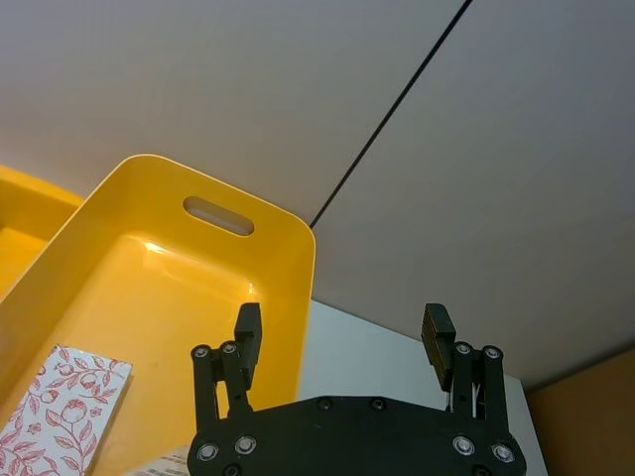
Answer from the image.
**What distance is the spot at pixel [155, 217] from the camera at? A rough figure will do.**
0.43 m

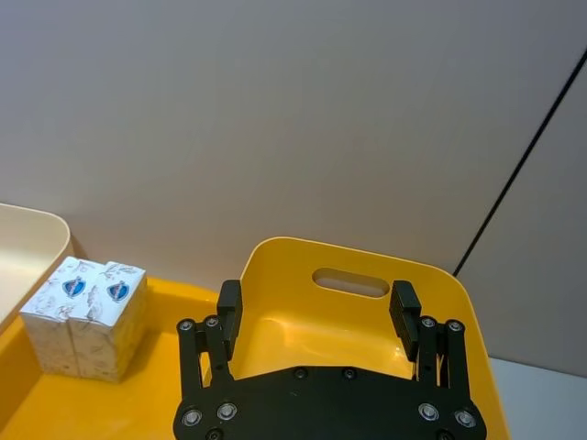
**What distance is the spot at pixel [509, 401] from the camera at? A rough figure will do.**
0.37 m

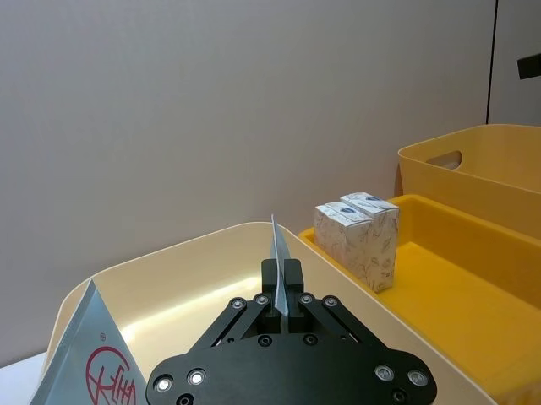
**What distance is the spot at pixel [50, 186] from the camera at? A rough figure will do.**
0.33 m

